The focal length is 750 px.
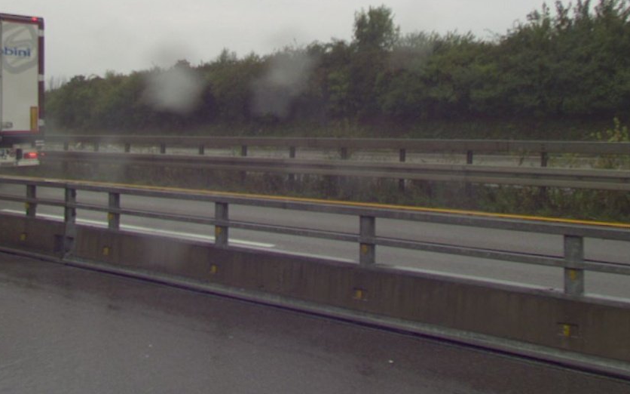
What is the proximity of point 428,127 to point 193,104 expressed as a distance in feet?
57.2

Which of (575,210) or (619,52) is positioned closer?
(575,210)

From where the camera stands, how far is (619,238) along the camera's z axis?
9.99 metres

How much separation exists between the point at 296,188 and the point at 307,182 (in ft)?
1.63

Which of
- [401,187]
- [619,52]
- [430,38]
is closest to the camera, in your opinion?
[401,187]

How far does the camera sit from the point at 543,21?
37637mm

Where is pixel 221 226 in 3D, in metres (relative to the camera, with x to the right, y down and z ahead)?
(-1.38, 0.40, 11.01)

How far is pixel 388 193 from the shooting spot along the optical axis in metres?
14.6

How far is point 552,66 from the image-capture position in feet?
120

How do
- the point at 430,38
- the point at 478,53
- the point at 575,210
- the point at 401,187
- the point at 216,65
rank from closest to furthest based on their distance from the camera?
the point at 575,210, the point at 401,187, the point at 478,53, the point at 430,38, the point at 216,65

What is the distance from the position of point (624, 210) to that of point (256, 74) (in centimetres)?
4125

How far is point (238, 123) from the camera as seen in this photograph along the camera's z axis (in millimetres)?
50951

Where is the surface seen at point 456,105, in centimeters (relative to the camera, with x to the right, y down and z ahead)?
(714, -459, 3892)

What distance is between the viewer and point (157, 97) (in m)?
54.5

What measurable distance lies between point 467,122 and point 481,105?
1.94 m

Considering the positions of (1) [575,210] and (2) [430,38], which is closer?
(1) [575,210]

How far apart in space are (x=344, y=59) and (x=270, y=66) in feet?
23.9

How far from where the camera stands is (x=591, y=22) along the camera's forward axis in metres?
37.4

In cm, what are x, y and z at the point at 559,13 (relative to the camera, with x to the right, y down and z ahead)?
(1215, -893, 3807)

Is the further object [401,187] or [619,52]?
[619,52]

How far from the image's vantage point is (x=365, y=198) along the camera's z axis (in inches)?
581

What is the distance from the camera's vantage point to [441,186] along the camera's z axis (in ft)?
45.3

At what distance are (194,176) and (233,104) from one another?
104ft
